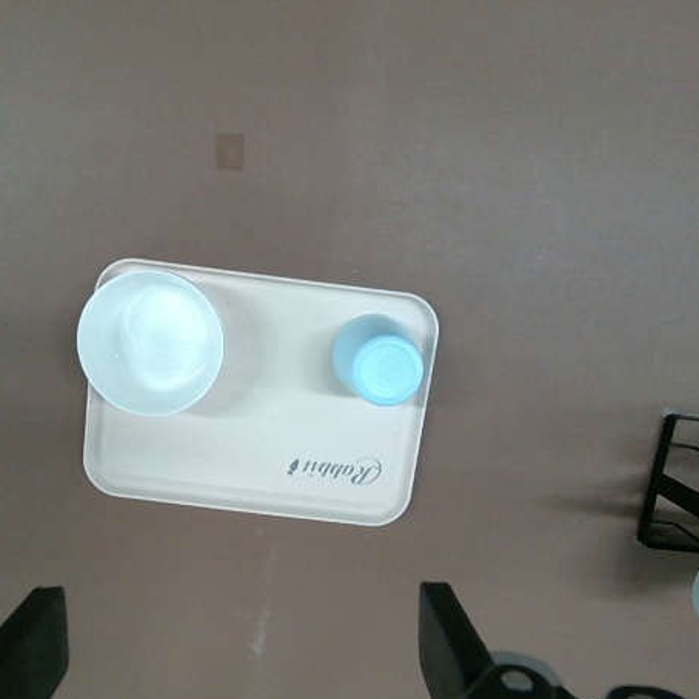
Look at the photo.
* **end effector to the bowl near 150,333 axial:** 36.6cm
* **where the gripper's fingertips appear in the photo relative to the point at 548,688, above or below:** Above
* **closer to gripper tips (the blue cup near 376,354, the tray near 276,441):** The blue cup
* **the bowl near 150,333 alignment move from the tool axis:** 10.7cm to the left, 6.3cm up
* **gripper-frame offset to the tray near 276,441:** 0.3cm to the right, 4.0cm down, 39.7cm forward
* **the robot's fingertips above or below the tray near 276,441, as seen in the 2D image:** Below
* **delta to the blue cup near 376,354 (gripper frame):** 7.9cm to the right, 4.9cm up, 28.8cm forward
